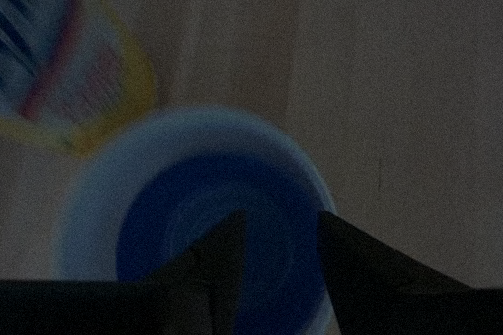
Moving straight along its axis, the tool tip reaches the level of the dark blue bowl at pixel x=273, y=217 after eight centimetres.
